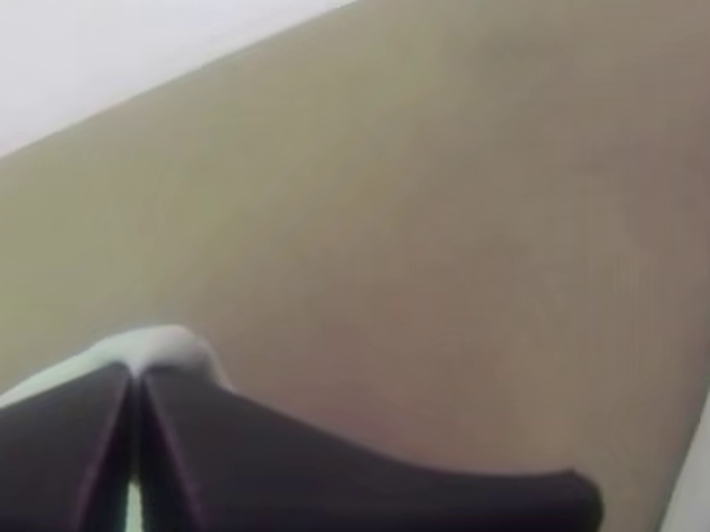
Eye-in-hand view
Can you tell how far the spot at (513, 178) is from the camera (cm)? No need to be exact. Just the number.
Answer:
20
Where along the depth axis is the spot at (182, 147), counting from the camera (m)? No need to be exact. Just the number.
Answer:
0.22
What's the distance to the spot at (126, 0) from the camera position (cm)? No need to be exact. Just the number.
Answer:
32
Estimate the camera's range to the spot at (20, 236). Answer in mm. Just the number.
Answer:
219
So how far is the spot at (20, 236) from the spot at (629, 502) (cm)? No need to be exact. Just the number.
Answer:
22
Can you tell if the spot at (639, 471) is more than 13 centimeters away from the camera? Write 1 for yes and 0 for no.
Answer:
1
